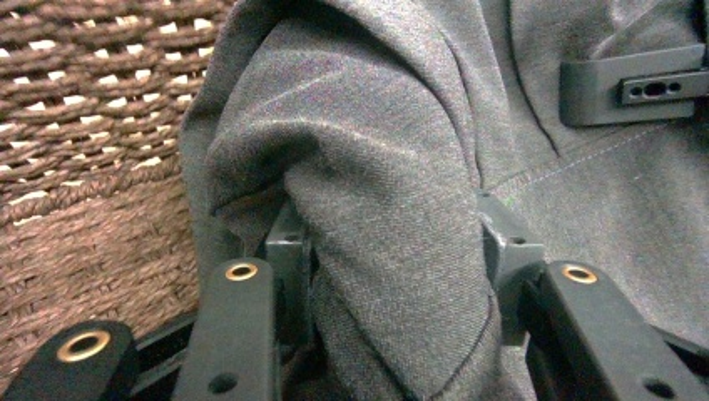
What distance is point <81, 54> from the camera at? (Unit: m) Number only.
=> 0.124
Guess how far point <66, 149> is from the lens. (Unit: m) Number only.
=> 0.152
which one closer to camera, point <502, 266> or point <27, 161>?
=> point <502, 266>
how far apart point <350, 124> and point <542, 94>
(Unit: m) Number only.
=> 0.092
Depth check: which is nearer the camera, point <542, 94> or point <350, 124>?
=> point <350, 124>
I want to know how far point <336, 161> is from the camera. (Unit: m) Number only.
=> 0.072
